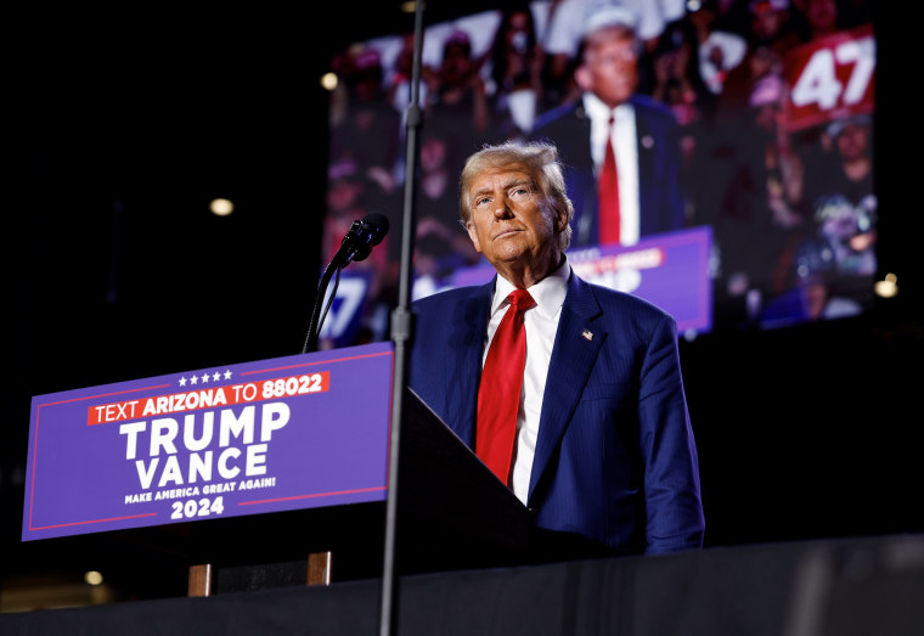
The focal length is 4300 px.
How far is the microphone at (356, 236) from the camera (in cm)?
751.2
